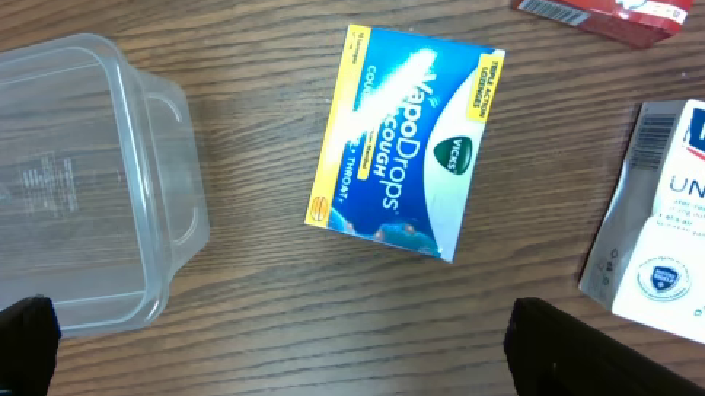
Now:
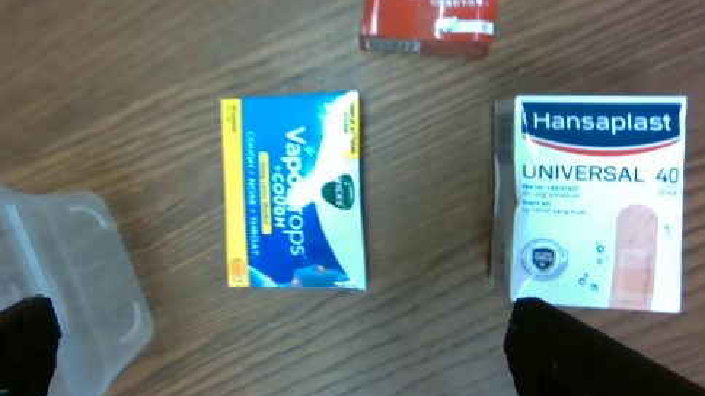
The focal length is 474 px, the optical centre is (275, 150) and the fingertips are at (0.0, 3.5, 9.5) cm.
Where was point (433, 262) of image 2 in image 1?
[520, 252]
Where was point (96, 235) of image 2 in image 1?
[175, 133]
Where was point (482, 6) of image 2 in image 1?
out of view
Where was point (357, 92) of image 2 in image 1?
[503, 53]
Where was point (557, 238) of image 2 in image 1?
[686, 261]
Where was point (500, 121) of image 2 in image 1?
[646, 123]
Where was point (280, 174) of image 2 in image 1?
[394, 119]
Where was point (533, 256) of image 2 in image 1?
[653, 274]
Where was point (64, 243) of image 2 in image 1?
[152, 129]
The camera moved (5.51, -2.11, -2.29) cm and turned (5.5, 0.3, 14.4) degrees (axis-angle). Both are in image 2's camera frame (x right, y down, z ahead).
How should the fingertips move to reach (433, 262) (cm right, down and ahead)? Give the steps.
Same point in image 1: (520, 252)
Lens distortion: small
Corrected for the turn = (520, 252) rotated by (-5.5, -0.3, -14.4) degrees = (545, 234)
Disparity in x = 545 - 433 = 112 px
Pixels from centre = 545 - 275 = 270 px
Depth = (focal length * move right - pixels from centre * move ahead) / disparity = (474 * 5.51 - 270 * (-2.29)) / 112 = (2611.74 - (-618.3)) / 112 = 3230.04 / 112 = 28.8 cm
Right of the camera = (x - centre x) * depth / focal length = (433 - 275) * 28.8 / 474 = 9.6 cm
Down from the camera = (y - centre y) * depth / focal length = (262 - 150) * 28.8 / 474 = 6.8 cm
From the fingertips = (right, down, depth) - fingertips = (9.6, 6.8, 28.8) - (0.0, 3.5, 9.5) = (9.6, 3.3, 19.3) cm
Between the fingers? no
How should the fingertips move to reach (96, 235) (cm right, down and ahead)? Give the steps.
Same point in image 1: (175, 133)
Lens distortion: small
Corrected for the turn = (175, 133) rotated by (-5.5, -0.3, -14.4) degrees = (177, 204)
Disparity in x = 177 - 96 = 81 px
Pixels from centre = 177 - 275 = -98 px
Depth = (focal length * move right - pixels from centre * move ahead) / disparity = (474 * 5.51 - (-98) * (-2.29)) / 81 = (2611.74 - 224.42) / 81 = 2387.32 / 81 = 29.5 cm
Right of the camera = (x - centre x) * depth / focal length = (96 - 275) * 29.5 / 474 = -11.1 cm
Down from the camera = (y - centre y) * depth / focal length = (235 - 150) * 29.5 / 474 = 5.3 cm
From the fingertips = (right, down, depth) - fingertips = (-11.1, 5.3, 29.5) - (0.0, 3.5, 9.5) = (-11.1, 1.8, 20.0) cm
Between the fingers? no
